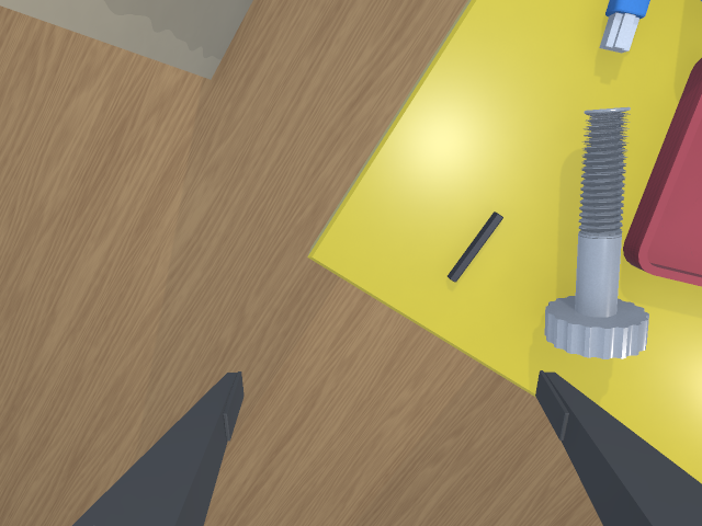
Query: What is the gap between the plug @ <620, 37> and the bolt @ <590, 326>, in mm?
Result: 28
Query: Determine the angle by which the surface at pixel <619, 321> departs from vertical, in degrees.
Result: 0
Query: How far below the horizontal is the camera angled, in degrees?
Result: 75
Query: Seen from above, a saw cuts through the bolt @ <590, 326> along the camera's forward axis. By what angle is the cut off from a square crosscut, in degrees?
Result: 86
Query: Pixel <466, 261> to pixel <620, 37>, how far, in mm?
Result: 128
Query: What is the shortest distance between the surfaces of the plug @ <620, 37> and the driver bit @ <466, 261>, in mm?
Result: 92
